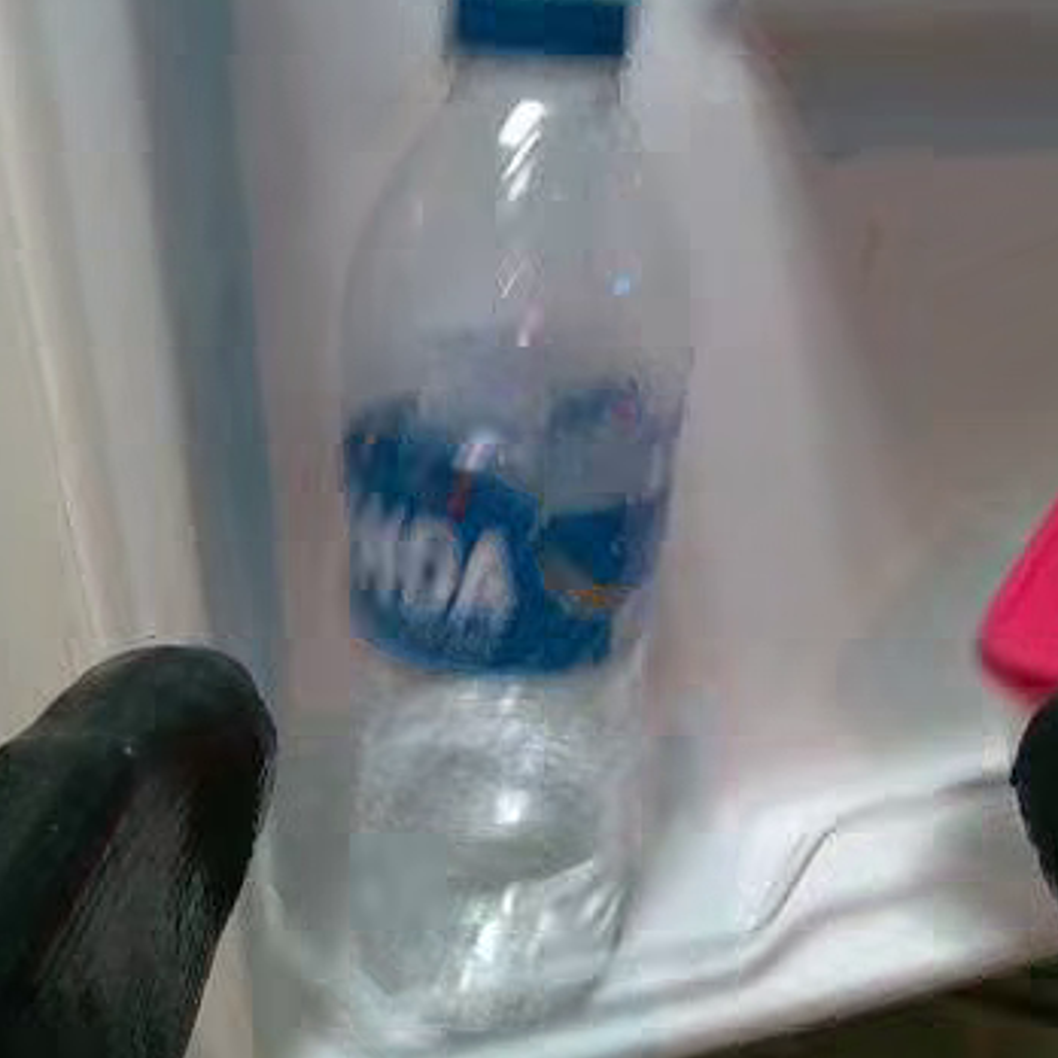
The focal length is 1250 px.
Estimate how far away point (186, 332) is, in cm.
19.6
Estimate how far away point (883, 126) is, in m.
0.259
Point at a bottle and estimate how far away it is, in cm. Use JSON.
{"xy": [515, 338], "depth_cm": 20.0}
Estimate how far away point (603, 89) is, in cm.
18.7
